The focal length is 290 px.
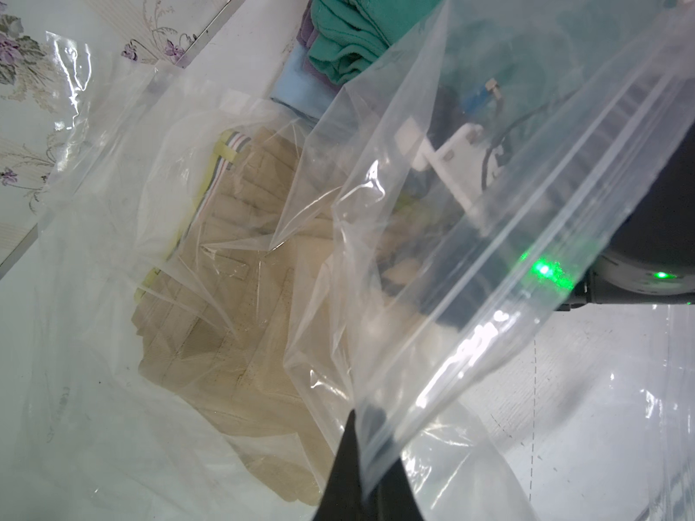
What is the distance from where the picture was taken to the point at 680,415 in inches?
9.82

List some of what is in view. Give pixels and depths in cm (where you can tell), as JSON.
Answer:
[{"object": "light blue garment", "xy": [295, 86], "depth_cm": 29.9}, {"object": "vacuum bag", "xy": [544, 226]}]

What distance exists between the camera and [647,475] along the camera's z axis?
0.821 feet

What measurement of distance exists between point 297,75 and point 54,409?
457 millimetres

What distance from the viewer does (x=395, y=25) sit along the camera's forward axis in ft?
0.801

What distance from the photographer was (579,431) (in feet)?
0.871

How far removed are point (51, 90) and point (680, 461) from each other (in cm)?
75.3

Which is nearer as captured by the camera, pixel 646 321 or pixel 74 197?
pixel 646 321

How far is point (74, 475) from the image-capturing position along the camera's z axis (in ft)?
1.188

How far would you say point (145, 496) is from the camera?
0.342 m

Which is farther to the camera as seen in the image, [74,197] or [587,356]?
[74,197]

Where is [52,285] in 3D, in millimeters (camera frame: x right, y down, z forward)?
(-365, 29, 392)

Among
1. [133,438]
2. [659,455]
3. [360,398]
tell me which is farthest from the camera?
[133,438]

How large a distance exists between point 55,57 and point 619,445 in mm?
708

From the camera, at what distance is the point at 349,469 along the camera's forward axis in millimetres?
69

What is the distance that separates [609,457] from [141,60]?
674 millimetres

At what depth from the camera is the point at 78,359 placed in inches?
14.71

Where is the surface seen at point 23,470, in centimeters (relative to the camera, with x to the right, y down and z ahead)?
(-37.5, 22.9, 37.2)
